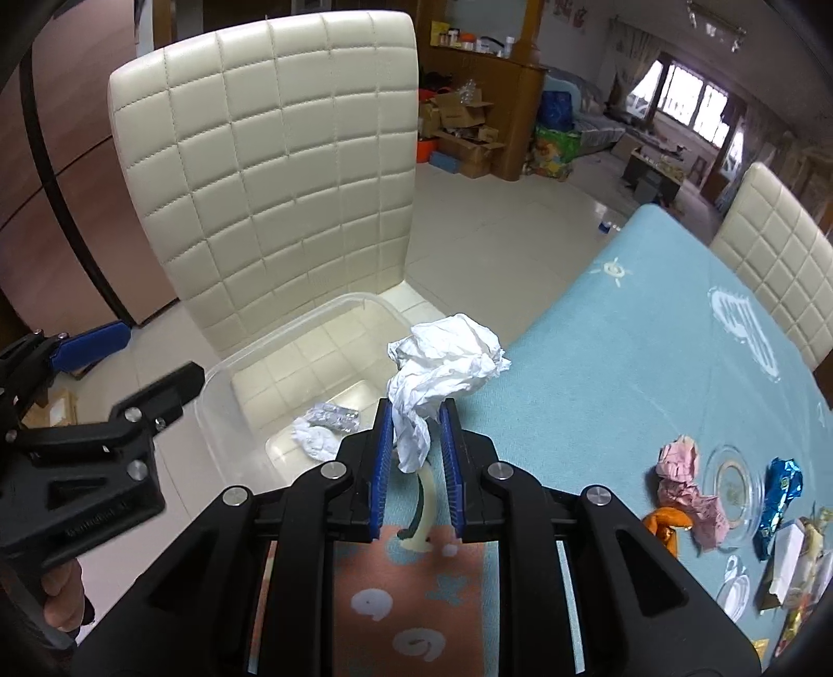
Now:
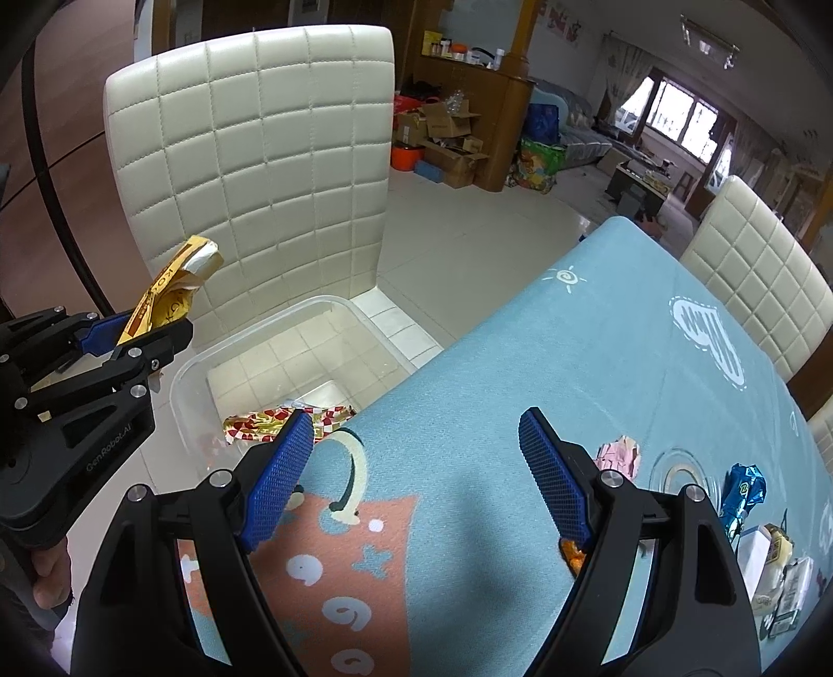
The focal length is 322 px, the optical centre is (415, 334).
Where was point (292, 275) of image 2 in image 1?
[318, 272]
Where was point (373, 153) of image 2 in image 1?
[399, 143]
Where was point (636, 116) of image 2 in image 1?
[647, 101]
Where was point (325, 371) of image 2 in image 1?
[355, 371]
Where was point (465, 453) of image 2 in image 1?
[537, 465]
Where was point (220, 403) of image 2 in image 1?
[247, 408]
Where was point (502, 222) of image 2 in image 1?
[521, 211]
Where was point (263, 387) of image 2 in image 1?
[291, 390]
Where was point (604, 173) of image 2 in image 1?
[618, 159]
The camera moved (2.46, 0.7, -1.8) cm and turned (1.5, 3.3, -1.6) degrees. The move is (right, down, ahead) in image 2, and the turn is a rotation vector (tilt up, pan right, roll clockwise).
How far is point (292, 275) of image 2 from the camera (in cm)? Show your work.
Match in image 1: (318, 272)
Lens distortion: too large to triangulate
Estimated depth ≈ 49.2 cm
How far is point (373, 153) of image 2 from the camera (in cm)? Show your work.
Match in image 1: (399, 143)
Lens distortion: too large to triangulate
Estimated depth ≈ 41.8 cm
